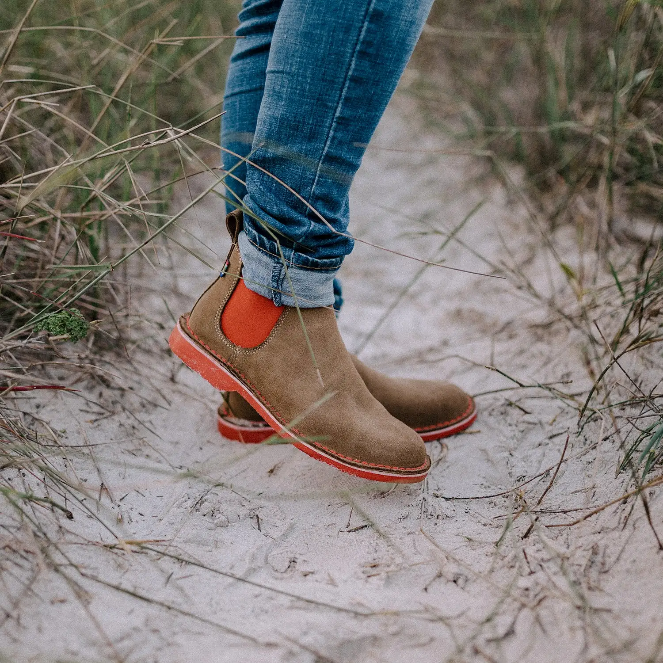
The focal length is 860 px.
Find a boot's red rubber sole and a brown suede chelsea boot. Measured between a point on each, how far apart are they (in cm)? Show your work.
Boot's red rubber sole: at (238, 385), depth ≈ 82.7 cm
Brown suede chelsea boot: at (294, 377), depth ≈ 81.2 cm
Difference across the image ≈ 5.6 cm
Depth difference = 82.7 − 81.2 = 1.5 cm
Total distance = √(difference across the image² + depth difference²) = √(5.6² + 1.5²) = 5.8 cm
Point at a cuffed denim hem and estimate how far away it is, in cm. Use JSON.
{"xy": [278, 280], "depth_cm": 77.6}
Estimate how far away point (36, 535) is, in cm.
68.5
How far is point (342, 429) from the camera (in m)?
0.80
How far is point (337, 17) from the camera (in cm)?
69.2
